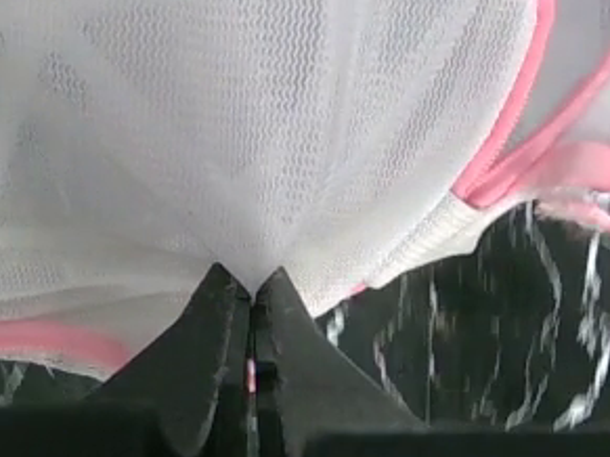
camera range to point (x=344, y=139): 13.9 cm.
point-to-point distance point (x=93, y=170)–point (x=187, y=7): 3.2 cm.
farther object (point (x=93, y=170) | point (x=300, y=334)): Point (x=93, y=170).
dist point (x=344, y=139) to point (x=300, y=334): 4.5 cm.
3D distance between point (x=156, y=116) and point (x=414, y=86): 4.4 cm.
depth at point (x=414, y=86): 14.1 cm.
